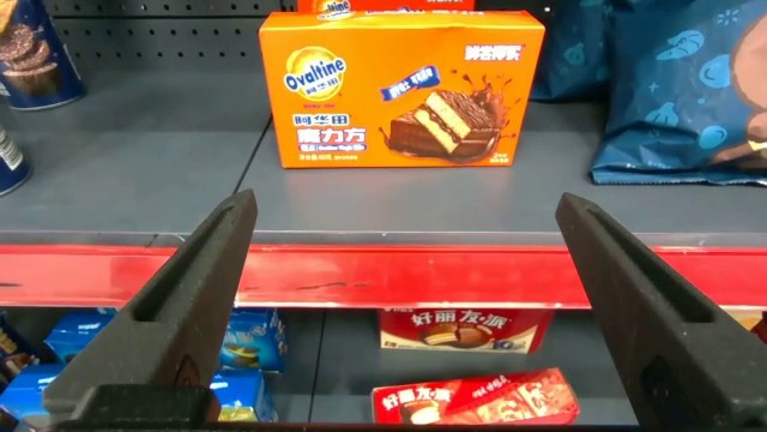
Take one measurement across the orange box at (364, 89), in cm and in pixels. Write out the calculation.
Real size ≈ 18.0 cm
Edge pixels: (269, 89), (529, 89)
Size in pixels = 529 - 269 = 260 px
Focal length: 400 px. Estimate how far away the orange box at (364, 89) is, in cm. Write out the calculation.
Distance = focal length × real size / size in pixels = 400 × 18.0 / 260 = 27.7 cm
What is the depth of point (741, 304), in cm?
24.4
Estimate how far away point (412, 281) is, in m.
0.25
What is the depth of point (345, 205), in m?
0.27
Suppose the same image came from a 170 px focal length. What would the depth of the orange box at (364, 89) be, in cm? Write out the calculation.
Distance = focal length × real size / size in pixels = 170 × 18.0 / 260 = 11.8 cm
